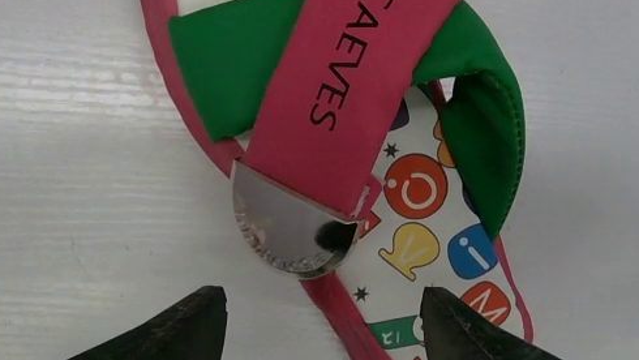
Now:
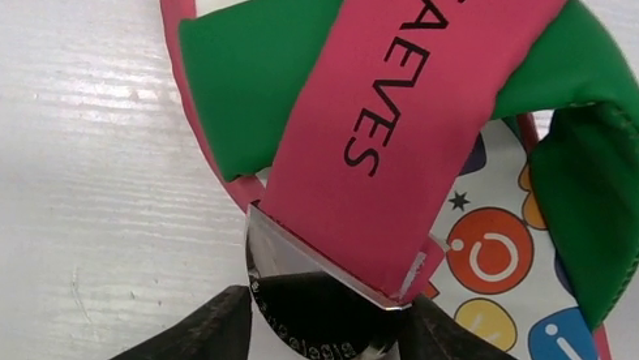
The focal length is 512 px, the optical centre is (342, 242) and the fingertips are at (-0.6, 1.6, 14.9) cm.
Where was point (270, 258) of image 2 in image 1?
[254, 199]
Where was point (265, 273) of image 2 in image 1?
[251, 211]
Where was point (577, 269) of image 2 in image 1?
[478, 194]
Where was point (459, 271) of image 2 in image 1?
[394, 203]
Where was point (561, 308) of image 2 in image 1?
[469, 225]
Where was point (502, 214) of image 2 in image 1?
[423, 158]
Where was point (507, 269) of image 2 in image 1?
[429, 199]
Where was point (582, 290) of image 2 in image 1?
[482, 210]
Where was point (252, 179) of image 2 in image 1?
[231, 141]
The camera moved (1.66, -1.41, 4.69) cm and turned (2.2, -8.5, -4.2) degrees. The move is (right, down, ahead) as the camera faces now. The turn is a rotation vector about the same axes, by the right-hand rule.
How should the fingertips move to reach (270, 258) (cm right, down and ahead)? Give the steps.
Match in image 1: (254, 199)
Lens distortion: small
Without the rotation = (254, 199) rotated by (-2.2, 8.5, 4.2) degrees = (333, 216)
Disparity in x = 333 - 270 = 63 px
Pixels from centre = 333 - 342 = -9 px
Depth = (focal length * move right - pixels from centre * move ahead) / disparity = (512 * 1.66 - (-9) * 4.69) / 63 = (849.92 - (-42.21)) / 63 = 892.13 / 63 = 14.2 cm
Right of the camera = (x - centre x) * depth / focal length = (270 - 342) * 14.2 / 512 = -2.0 cm
Down from the camera = (y - centre y) * depth / focal length = (258 - 242) * 14.2 / 512 = 0.4 cm
Offset = (right, down, depth) - fingertips = (-2.0, 0.4, 14.2) - (-0.6, 1.6, 14.9) = (-1.4, -1.2, -0.7) cm
Between the fingers? maybe
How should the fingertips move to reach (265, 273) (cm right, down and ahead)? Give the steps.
Match in image 1: (251, 211)
Lens distortion: small
Without the rotation = (251, 211) rotated by (-2.2, 8.5, 4.2) degrees = (330, 227)
Disparity in x = 330 - 265 = 65 px
Pixels from centre = 330 - 342 = -12 px
Depth = (focal length * move right - pixels from centre * move ahead) / disparity = (512 * 1.66 - (-12) * 4.69) / 65 = (849.92 - (-56.28)) / 65 = 906.2 / 65 = 13.9 cm
Right of the camera = (x - centre x) * depth / focal length = (265 - 342) * 13.9 / 512 = -2.1 cm
Down from the camera = (y - centre y) * depth / focal length = (273 - 242) * 13.9 / 512 = 0.8 cm
Offset = (right, down, depth) - fingertips = (-2.1, 0.8, 13.9) - (-0.6, 1.6, 14.9) = (-1.5, -0.8, -1.0) cm
Between the fingers? maybe
